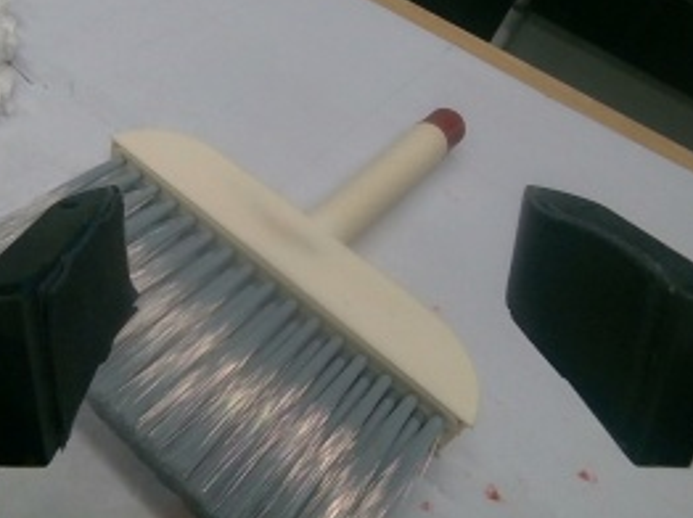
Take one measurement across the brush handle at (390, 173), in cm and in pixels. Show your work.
Real span ≈ 2.3 cm
Edges: (376, 156), (407, 192)
Span in the image = √((407 − 376)² + (192 − 156)²) = 48 px
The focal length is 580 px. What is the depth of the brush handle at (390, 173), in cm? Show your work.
Distance from the camera = focal length × real span ÷ span in the image = 580 × 2.3 ÷ 48 = 27.8 cm
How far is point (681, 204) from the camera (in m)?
0.36
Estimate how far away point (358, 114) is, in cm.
32.7
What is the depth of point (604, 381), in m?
0.08
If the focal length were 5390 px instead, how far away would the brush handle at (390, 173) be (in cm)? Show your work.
Distance from the camera = focal length × real span ÷ span in the image = 5390 × 2.3 ÷ 48 = 258.3 cm
